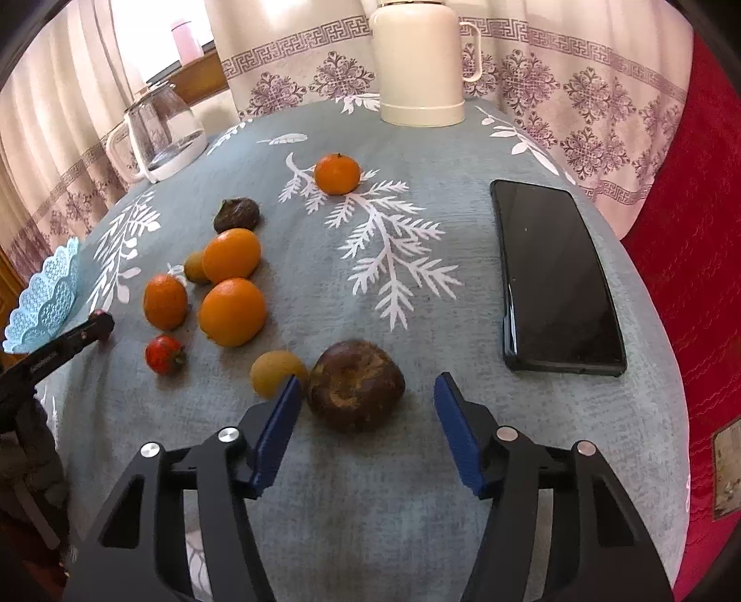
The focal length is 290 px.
To get to the spot where the dark brown round fruit @ 356,385 is, the black phone @ 562,324 should go, by the camera's axes, 4 in left, 1 in down and 0 in back.
The side of the image the black phone must move toward to reach the yellow-green fruit @ 268,371 is the left.
